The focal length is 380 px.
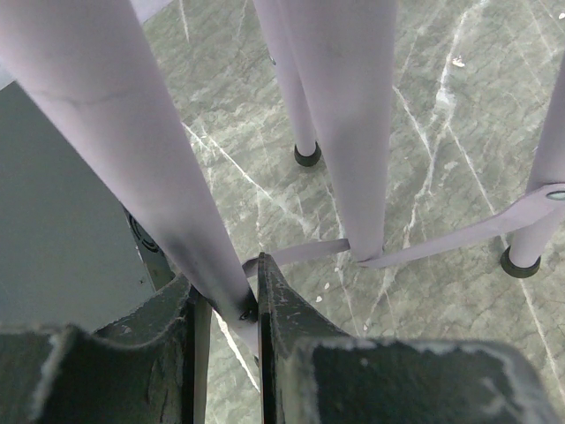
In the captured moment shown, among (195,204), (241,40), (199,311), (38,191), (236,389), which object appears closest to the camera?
(195,204)

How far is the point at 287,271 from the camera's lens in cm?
28.1

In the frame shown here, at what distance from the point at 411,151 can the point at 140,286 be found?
217mm

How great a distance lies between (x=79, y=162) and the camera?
0.992 feet

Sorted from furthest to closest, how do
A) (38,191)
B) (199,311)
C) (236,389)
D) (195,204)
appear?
(38,191)
(236,389)
(199,311)
(195,204)

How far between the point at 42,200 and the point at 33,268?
57mm

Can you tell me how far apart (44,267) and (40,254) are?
0.48 inches

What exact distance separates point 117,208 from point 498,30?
0.321 m

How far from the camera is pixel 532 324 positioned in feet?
0.778

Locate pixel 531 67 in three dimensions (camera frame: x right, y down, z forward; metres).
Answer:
(0.179, -0.104, 0.288)

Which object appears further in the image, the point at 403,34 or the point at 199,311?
the point at 403,34

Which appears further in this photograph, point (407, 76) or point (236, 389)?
point (407, 76)

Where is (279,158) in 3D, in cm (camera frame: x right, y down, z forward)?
(-0.3, -4.3, 31.1)

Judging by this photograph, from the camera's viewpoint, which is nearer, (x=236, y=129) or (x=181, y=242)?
(x=181, y=242)

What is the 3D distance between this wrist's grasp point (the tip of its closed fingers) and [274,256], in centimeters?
12.7

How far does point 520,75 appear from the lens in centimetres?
28.8

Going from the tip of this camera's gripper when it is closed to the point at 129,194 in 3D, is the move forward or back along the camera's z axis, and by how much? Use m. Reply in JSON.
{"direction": "back", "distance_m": 0.085}

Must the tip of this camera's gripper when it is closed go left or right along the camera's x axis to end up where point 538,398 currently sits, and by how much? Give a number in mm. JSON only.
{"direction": "right", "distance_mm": 39}

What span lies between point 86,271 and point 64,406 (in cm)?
27.0

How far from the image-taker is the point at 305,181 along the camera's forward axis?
0.299 meters

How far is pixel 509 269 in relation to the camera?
0.803 feet

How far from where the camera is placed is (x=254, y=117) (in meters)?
0.329

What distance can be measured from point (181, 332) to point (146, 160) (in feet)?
0.114

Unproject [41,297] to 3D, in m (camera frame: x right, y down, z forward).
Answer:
(-0.181, 0.064, 0.271)

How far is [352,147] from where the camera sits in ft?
0.313

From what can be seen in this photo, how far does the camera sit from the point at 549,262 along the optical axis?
9.67 inches

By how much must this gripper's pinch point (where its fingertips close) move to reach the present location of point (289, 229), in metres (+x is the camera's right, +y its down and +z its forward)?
(0.022, -0.005, 0.142)
